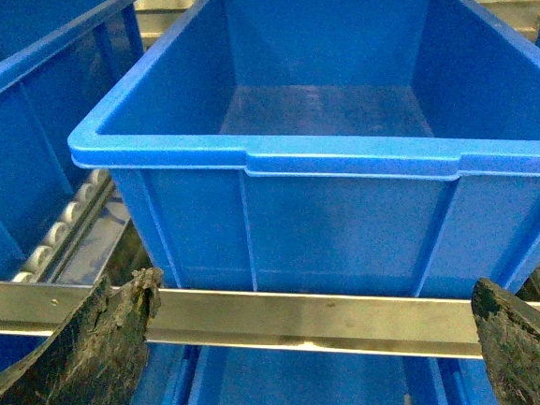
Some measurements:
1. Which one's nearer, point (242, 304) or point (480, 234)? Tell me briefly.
point (480, 234)
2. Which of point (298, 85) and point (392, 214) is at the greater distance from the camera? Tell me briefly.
Point (298, 85) lies farther out.
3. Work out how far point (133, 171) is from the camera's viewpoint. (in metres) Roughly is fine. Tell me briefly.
The camera is 0.24 m from point (133, 171).
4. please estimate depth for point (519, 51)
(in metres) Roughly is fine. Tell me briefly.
Roughly 0.31 m.
